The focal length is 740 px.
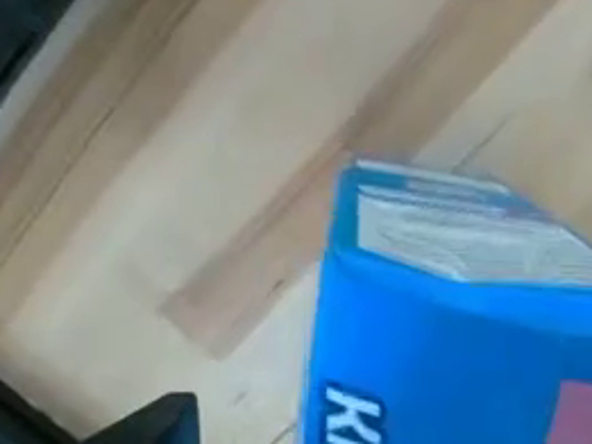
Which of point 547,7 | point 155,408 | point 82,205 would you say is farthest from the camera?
point 82,205

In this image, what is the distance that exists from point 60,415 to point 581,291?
18.9cm

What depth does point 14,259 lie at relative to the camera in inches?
8.74

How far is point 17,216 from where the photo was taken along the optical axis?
0.22m

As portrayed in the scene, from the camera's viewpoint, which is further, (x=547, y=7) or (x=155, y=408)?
(x=547, y=7)

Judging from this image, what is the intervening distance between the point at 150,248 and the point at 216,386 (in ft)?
0.15

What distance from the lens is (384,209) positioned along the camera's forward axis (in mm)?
121

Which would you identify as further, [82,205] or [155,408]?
[82,205]

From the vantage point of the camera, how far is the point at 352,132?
8.02 inches

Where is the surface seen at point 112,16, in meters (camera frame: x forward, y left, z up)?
(0.206, 0.048, 0.054)

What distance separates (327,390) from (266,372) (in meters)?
0.14

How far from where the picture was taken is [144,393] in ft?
0.74

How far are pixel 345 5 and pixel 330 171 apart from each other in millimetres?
43

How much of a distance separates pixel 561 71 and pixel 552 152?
0.02 metres

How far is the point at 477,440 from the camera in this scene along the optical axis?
3.30 inches

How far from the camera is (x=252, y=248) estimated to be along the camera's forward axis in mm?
213

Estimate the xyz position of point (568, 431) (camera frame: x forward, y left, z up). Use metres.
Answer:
(0.083, -0.032, -0.025)

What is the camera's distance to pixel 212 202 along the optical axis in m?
0.21

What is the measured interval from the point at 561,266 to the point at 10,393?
0.19 meters

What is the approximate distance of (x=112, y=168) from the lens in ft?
0.70

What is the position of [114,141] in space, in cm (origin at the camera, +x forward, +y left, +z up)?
(21.2, 5.0, 2.2)

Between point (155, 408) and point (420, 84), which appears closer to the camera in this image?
point (155, 408)

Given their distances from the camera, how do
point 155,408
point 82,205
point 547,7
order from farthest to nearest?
point 82,205 → point 547,7 → point 155,408
